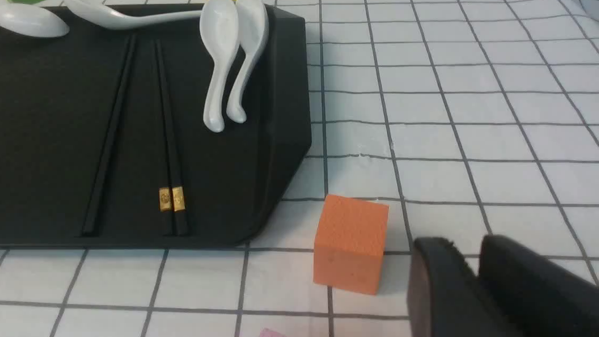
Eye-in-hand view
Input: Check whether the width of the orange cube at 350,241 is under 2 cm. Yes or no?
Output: no
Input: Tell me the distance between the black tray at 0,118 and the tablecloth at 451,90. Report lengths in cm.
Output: about 35.5 cm
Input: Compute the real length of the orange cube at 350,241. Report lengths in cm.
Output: about 4.8 cm
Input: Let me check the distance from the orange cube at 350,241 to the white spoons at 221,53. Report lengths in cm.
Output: about 21.5 cm
